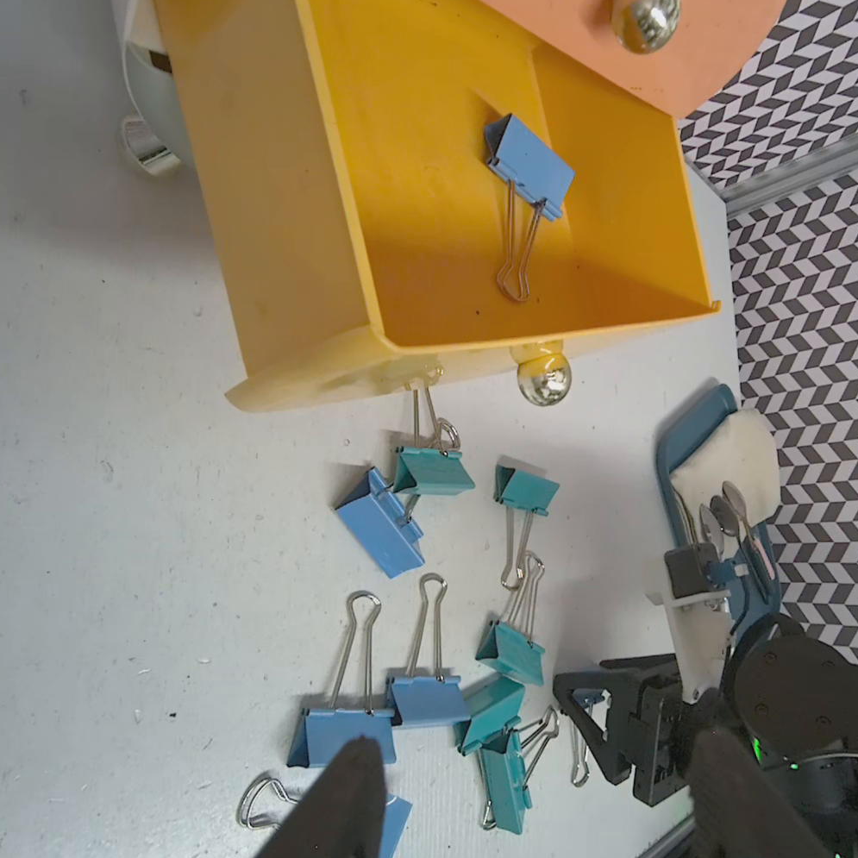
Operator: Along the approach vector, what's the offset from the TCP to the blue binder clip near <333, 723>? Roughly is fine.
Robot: The blue binder clip near <333, 723> is 5 in ahead.
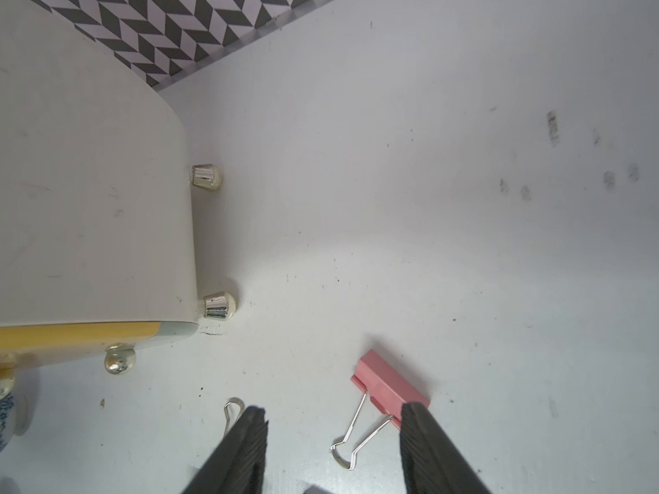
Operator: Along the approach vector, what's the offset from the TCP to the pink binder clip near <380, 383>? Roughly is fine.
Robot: The pink binder clip near <380, 383> is 3 in ahead.
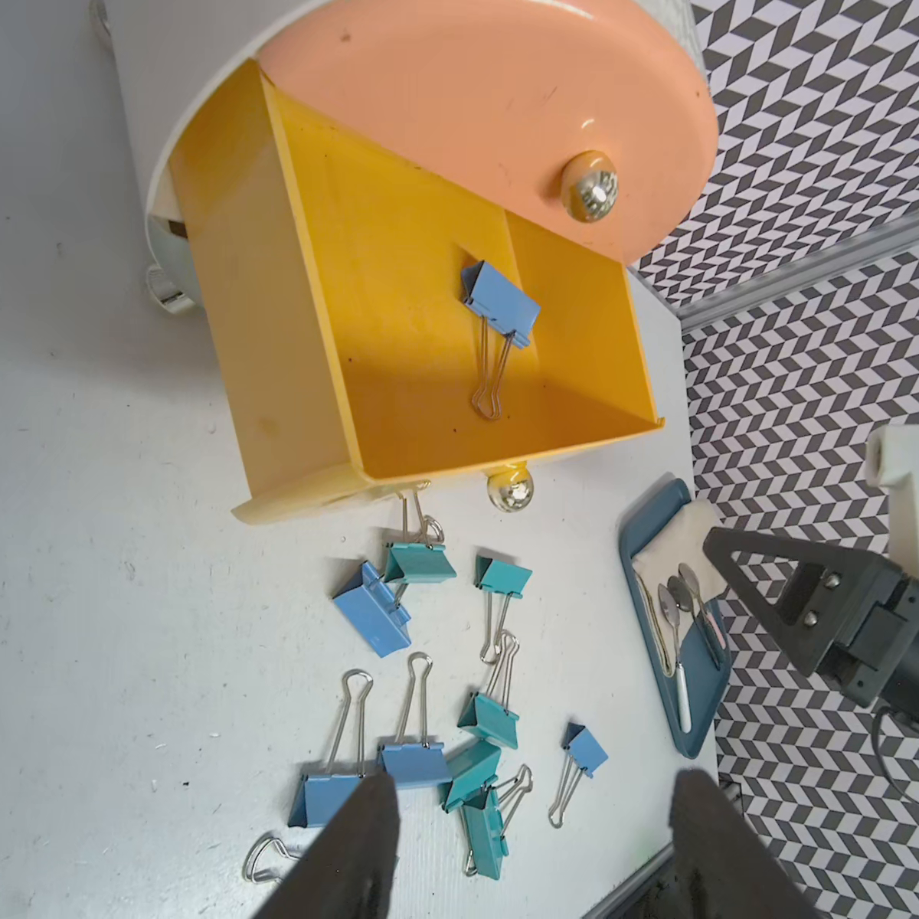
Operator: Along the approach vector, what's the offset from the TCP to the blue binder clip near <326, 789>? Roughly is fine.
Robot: The blue binder clip near <326, 789> is 5 in ahead.
